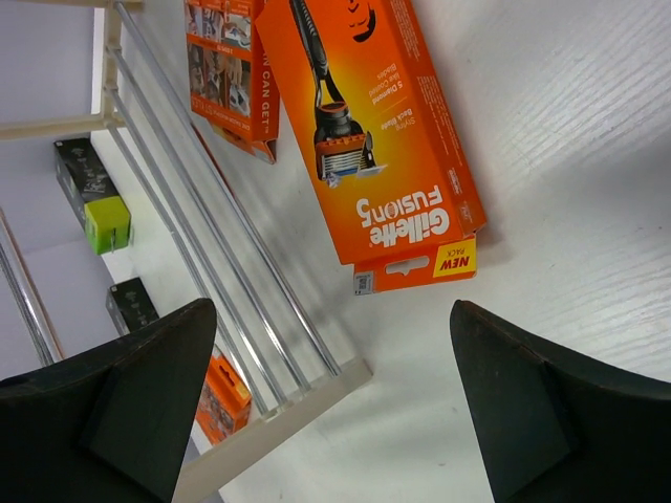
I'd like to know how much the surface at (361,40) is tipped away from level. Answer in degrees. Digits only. 1
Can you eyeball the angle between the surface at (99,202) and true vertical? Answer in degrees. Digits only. 5
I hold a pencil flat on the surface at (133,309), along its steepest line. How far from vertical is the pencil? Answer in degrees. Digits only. 3
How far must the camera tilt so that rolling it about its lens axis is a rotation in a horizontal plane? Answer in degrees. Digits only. 51
